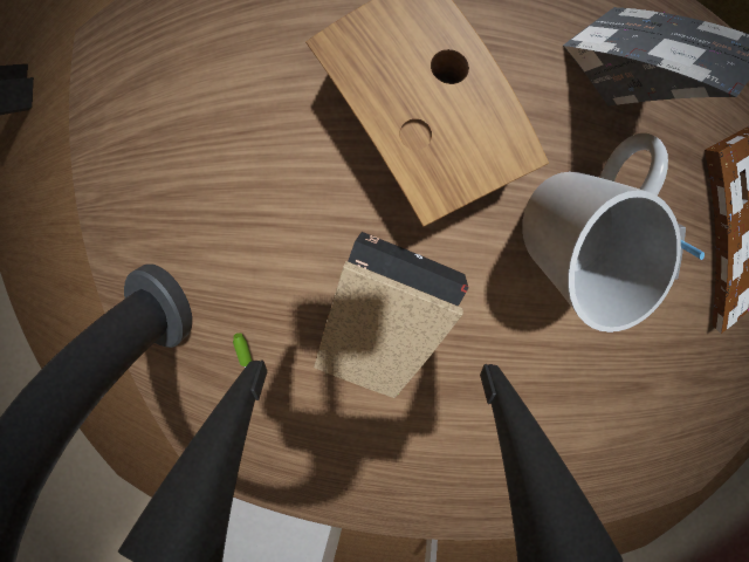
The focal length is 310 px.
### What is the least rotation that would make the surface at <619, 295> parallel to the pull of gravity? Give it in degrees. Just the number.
0

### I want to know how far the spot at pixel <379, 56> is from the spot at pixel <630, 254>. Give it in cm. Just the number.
19

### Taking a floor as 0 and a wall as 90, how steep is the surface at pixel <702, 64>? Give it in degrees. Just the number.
66

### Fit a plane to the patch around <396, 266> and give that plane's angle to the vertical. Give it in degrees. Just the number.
89

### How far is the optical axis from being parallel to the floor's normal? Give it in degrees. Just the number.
26

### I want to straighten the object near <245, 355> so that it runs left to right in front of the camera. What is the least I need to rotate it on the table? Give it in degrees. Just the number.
88

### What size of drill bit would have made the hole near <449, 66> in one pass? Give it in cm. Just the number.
2

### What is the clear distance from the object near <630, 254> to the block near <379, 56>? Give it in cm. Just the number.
2

